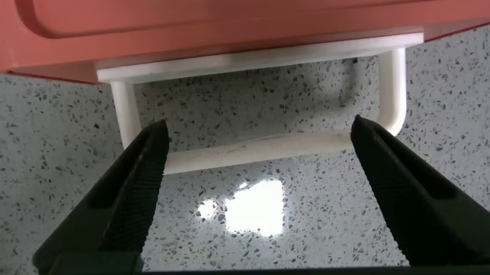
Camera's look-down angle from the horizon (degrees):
80 degrees
